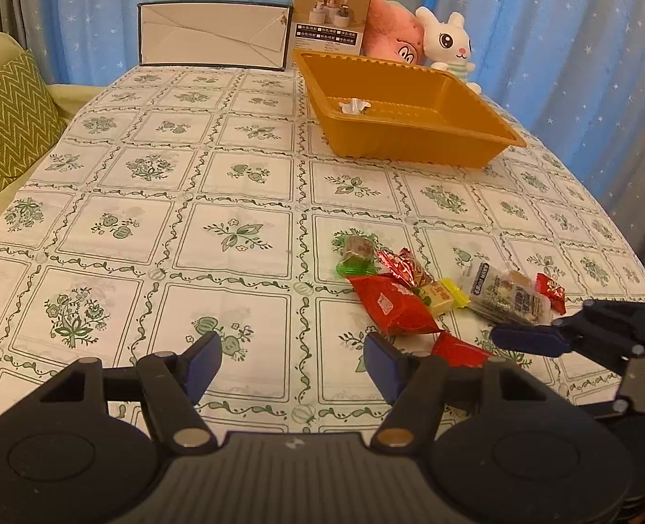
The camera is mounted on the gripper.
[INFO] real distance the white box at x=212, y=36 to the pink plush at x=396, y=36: 339 millimeters.
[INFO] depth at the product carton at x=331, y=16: 501 millimeters.
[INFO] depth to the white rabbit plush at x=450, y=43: 524 millimeters.
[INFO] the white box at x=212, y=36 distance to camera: 492 millimeters.
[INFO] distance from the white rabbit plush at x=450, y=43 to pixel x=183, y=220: 577 millimeters.
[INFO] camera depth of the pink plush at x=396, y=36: 547 millimeters.
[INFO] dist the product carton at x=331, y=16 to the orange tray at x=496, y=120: 339 millimeters.
